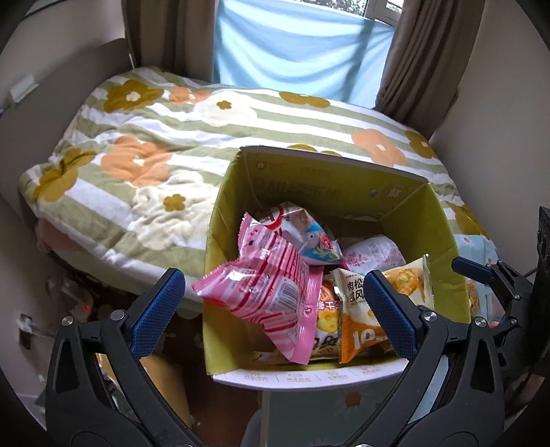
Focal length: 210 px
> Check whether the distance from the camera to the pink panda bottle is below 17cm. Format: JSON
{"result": null}
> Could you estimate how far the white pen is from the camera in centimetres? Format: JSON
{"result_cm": null}
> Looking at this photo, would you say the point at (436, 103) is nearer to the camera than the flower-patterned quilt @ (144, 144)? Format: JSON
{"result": false}
